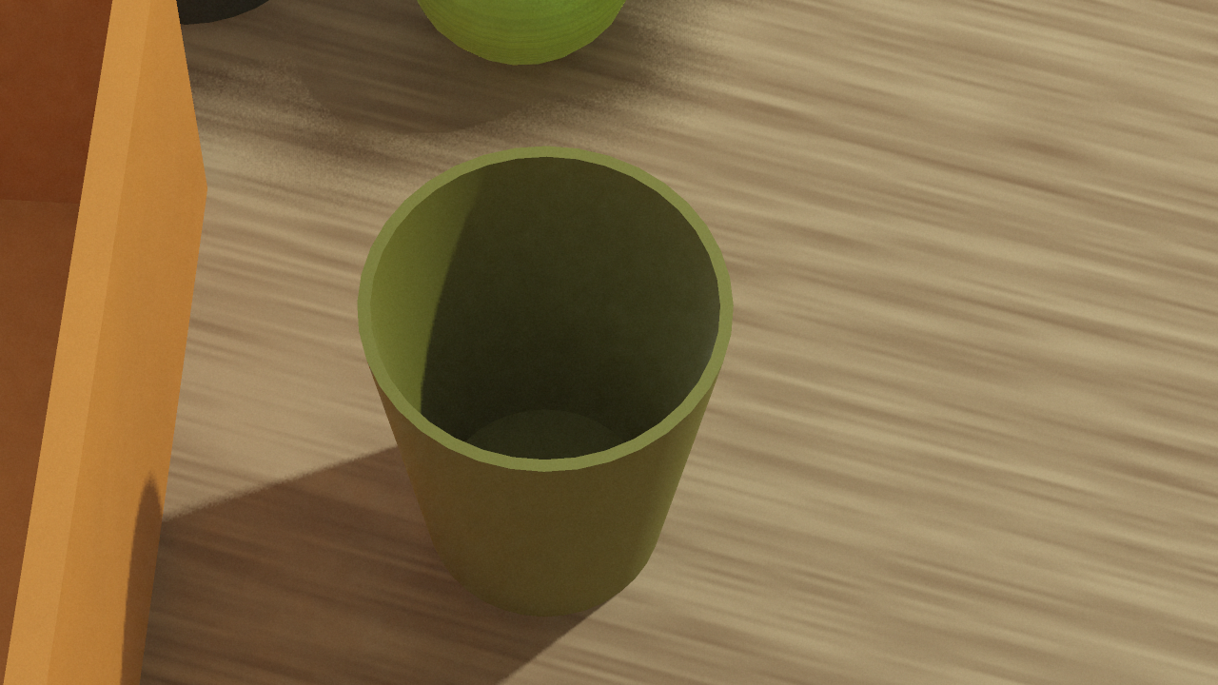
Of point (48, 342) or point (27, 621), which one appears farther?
point (48, 342)

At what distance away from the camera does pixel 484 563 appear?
0.794 m

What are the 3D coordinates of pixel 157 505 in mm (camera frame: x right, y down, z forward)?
(-114, 41, 825)

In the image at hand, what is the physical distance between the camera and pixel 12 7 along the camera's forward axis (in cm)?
79.8

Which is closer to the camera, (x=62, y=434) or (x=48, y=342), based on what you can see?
(x=62, y=434)

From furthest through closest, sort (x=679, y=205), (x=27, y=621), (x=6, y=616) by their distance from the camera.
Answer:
(x=6, y=616), (x=679, y=205), (x=27, y=621)

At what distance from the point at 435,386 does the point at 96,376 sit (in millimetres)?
114

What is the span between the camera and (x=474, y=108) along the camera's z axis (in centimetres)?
89.8

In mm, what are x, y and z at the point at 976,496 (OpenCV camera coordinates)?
(95, 40, 842)

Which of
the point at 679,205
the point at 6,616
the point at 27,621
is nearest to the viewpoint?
the point at 27,621

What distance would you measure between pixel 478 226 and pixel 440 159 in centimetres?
11.3

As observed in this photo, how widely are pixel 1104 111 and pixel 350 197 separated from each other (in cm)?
21.0

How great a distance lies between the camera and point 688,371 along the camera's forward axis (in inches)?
30.88

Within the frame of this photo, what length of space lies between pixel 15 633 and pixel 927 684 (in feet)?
0.798

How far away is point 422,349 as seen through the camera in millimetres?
795

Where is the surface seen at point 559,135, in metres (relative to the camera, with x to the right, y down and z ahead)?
(-0.014, -0.057, 0.894)

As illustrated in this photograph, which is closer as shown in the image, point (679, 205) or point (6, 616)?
point (679, 205)

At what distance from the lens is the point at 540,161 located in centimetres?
76.7

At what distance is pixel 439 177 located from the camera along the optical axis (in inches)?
30.01

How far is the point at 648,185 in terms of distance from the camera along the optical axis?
762mm

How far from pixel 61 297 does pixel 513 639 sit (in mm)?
155

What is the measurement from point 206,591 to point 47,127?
128 mm

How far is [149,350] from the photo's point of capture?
797mm
